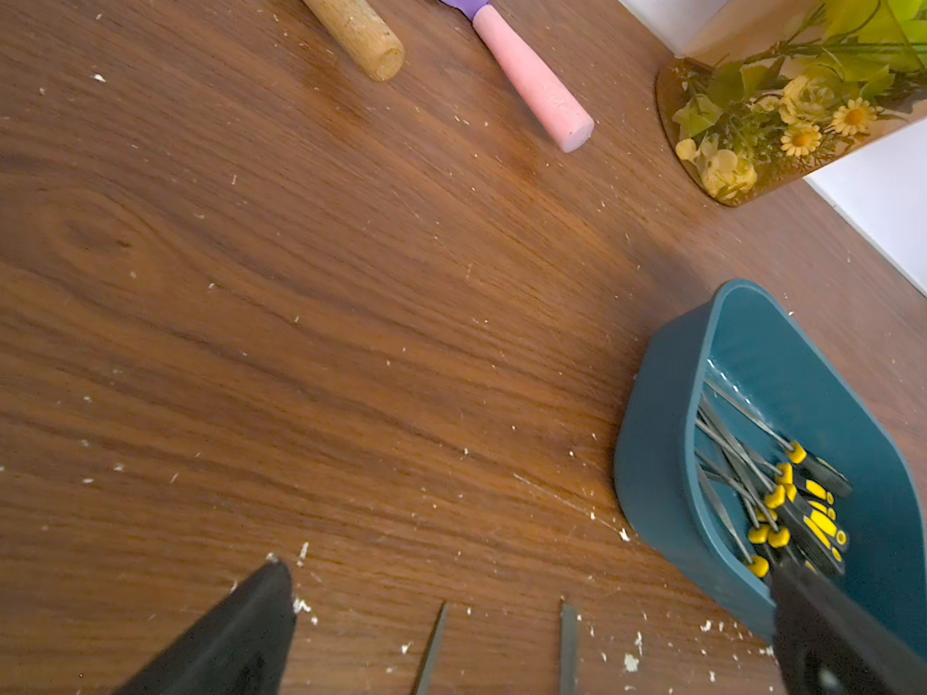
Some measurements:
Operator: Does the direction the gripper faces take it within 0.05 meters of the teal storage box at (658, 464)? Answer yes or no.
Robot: no
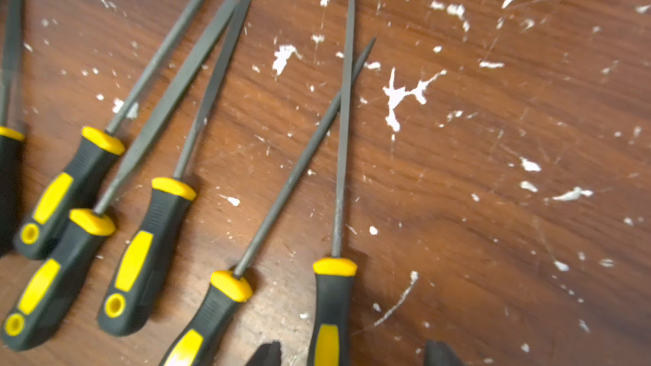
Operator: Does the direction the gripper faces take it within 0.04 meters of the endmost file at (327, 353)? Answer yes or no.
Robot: yes
